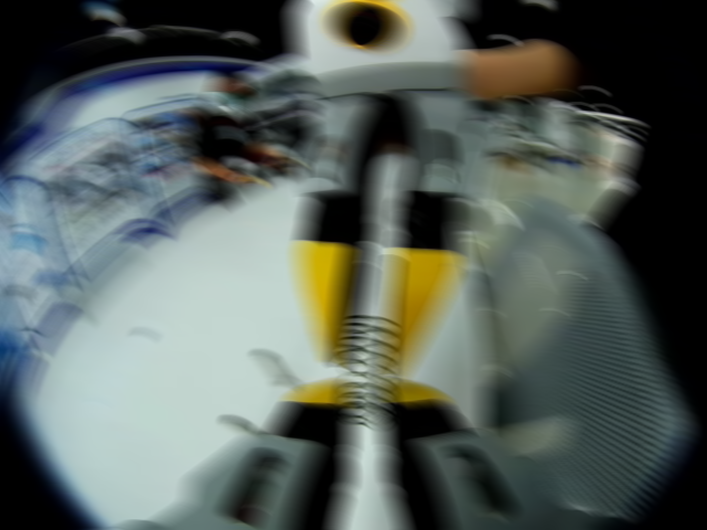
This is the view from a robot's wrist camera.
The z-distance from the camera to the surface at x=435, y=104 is 85 mm.
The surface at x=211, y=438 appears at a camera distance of 174 mm.
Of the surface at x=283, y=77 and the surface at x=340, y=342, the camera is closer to the surface at x=340, y=342.
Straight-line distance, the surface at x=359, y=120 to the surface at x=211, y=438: 324 mm.
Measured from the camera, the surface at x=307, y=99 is 1878 mm away.
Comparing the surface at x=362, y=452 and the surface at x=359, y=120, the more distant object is the surface at x=362, y=452.
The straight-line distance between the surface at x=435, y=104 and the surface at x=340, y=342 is 114 mm.
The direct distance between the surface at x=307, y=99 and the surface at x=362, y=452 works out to 2614 mm.
